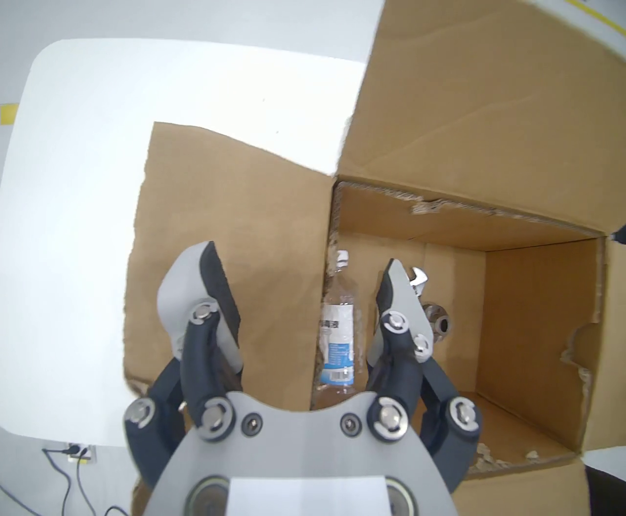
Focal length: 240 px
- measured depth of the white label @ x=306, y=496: 1.8 in
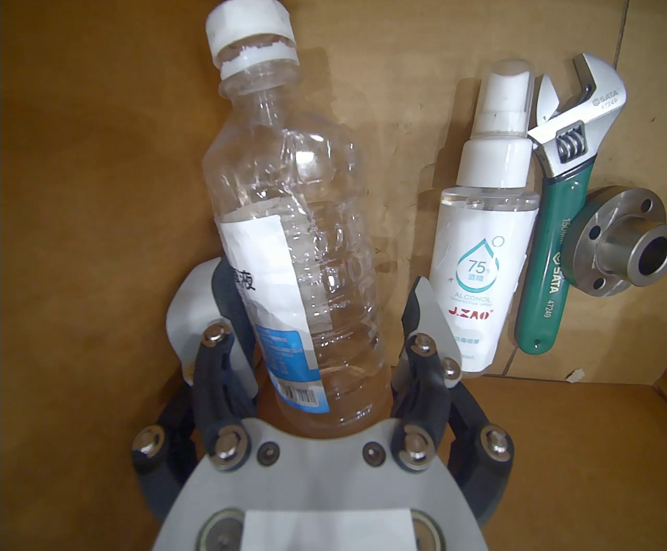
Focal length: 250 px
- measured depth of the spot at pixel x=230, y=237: 3.6 in
